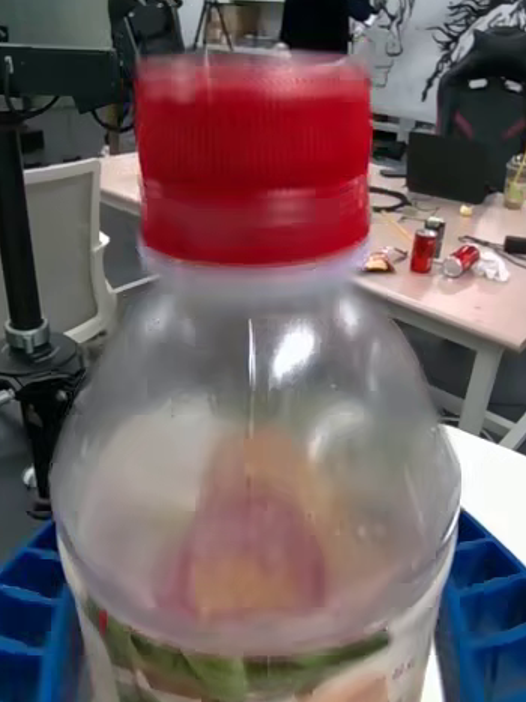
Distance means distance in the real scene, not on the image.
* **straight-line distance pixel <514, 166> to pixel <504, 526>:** 1.6 metres
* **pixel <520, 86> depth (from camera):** 2.7 metres
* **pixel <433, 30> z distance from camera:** 5.3 metres
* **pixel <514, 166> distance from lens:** 1.9 metres
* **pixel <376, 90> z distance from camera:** 5.9 metres
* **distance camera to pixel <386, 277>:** 1.4 metres
